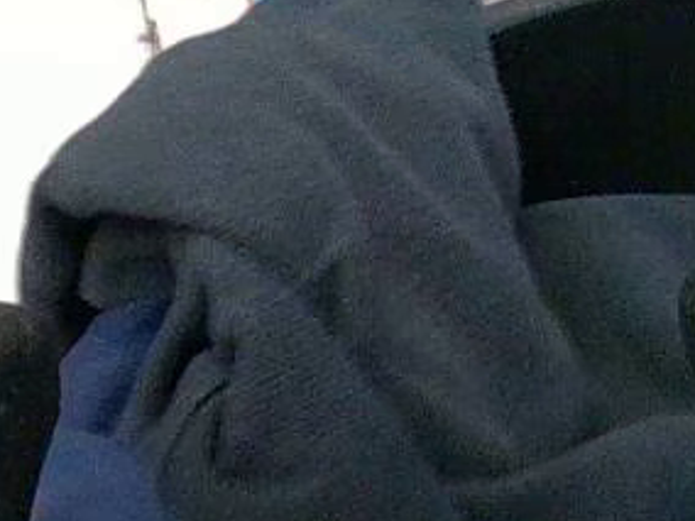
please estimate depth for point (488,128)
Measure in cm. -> Estimated at 21.6 cm.
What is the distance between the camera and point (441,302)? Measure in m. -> Point (441,302) sits about 0.168 m away.
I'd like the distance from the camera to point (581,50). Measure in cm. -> I'd say 29.4 cm.
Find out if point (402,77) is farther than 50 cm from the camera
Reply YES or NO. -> NO
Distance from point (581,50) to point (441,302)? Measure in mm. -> ~151 mm
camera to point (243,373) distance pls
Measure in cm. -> Its depth is about 13.0 cm.
